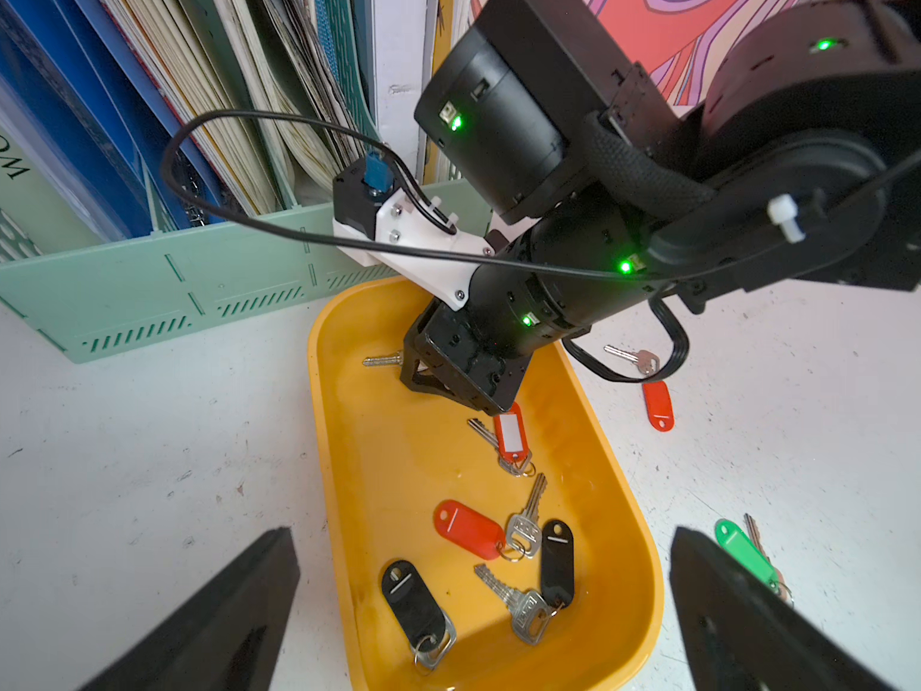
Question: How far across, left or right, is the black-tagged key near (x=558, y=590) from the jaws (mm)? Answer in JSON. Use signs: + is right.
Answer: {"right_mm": 50}

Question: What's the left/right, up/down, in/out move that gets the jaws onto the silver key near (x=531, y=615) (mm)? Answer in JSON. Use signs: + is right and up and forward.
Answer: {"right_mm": 32, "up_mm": -171, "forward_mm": 83}

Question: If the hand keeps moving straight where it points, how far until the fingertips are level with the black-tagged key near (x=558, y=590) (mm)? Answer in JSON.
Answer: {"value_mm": 94}

